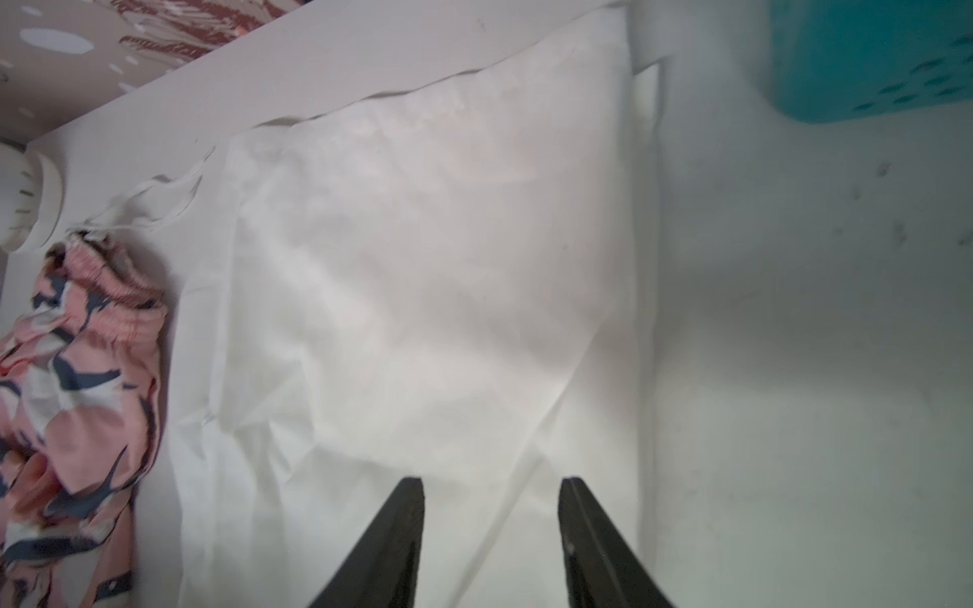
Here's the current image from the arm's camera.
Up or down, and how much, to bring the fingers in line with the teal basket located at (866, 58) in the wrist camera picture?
About 10.5 cm up.
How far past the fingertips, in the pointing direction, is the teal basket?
7.1 cm along the approach axis.
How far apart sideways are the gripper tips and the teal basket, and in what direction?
12.3 cm right, approximately.
